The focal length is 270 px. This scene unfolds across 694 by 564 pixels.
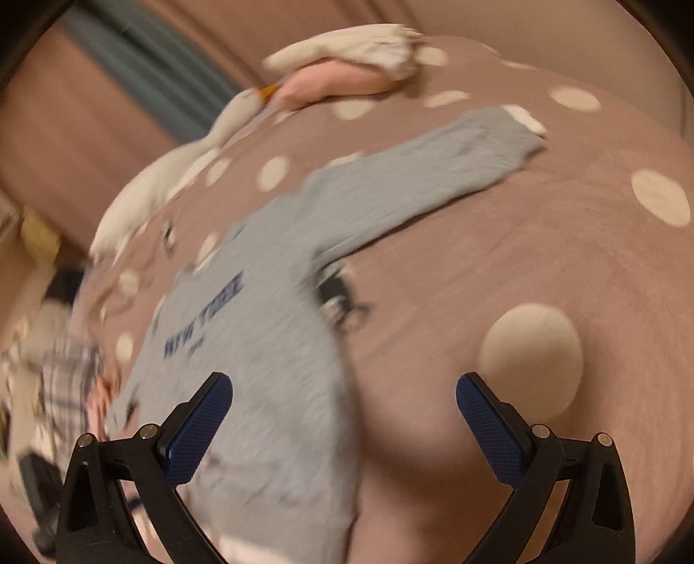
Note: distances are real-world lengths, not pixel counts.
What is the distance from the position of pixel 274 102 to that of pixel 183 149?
1.598 feet

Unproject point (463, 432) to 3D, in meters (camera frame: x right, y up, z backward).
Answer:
(0.066, -0.076, -0.127)

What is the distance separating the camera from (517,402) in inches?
4.62

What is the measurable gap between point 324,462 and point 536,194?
256 millimetres

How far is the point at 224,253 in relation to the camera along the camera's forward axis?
1.353 ft

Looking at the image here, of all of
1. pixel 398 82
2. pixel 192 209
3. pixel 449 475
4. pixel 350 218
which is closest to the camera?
pixel 449 475

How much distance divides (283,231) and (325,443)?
0.792ft

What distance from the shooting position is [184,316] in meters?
0.399

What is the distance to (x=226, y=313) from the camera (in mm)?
314

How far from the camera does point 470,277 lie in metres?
0.170

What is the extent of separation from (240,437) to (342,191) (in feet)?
0.892

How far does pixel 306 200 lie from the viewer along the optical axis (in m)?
0.309

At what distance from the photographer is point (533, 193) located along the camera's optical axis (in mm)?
165

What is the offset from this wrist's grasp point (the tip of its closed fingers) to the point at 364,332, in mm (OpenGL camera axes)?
(12, 10, -69)

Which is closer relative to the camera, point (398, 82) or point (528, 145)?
point (528, 145)

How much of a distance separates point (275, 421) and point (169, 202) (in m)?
0.670

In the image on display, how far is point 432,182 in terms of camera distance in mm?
225

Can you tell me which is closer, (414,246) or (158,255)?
(414,246)

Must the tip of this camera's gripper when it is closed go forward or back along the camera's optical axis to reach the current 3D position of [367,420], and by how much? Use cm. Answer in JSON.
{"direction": "forward", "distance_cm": 3.3}

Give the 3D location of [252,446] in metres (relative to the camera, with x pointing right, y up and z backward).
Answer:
(-0.082, -0.130, -0.197)

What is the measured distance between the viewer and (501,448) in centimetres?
6.5

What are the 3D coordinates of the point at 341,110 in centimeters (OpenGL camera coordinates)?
(-1.0, 33.9, -40.2)

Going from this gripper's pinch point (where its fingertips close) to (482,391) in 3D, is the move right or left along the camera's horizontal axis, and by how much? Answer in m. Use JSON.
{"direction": "right", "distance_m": 0.050}

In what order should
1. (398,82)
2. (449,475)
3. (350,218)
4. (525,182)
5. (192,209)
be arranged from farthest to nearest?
1. (192,209)
2. (398,82)
3. (350,218)
4. (525,182)
5. (449,475)

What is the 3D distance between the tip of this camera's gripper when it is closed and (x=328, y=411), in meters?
0.065

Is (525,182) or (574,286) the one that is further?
(525,182)

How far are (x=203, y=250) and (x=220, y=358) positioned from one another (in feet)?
1.013
